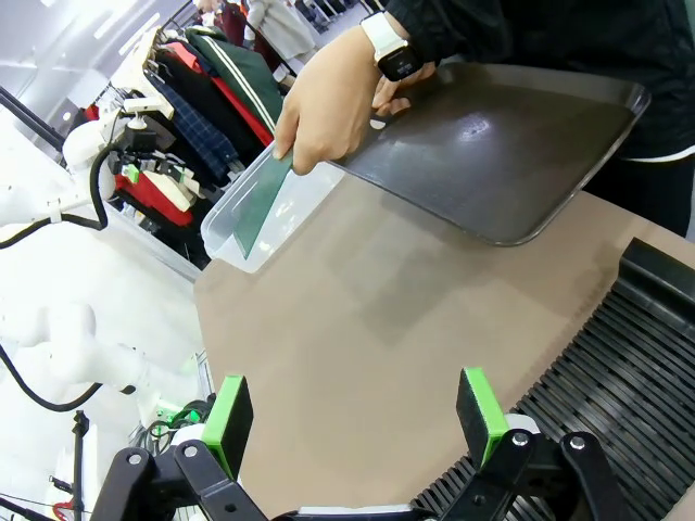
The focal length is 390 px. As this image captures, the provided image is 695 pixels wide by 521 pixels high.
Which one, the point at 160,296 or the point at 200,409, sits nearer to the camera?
the point at 200,409

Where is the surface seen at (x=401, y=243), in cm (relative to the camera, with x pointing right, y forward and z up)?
(7.7, 57.2, 3.9)

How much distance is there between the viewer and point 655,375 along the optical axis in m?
0.250

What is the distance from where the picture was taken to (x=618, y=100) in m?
0.297

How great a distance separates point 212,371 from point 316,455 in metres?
0.337

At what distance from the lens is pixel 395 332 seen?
48.7cm

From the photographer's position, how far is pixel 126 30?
3768 mm

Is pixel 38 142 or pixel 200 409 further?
pixel 38 142

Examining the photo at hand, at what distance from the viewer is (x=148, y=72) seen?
148.0cm

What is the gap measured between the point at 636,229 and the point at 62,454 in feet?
5.557

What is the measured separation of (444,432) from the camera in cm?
37.0

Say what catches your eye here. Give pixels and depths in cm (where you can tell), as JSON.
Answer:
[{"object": "rack", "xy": [609, 358], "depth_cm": 28.6}, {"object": "tray", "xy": [498, 142]}]

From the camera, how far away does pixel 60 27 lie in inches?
98.99

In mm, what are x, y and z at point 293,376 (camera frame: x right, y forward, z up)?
(-80, 557, -154)

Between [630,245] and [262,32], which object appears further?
[262,32]

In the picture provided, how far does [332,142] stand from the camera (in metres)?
0.334

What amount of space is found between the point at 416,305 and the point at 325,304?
0.167 m

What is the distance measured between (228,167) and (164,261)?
2.201 ft
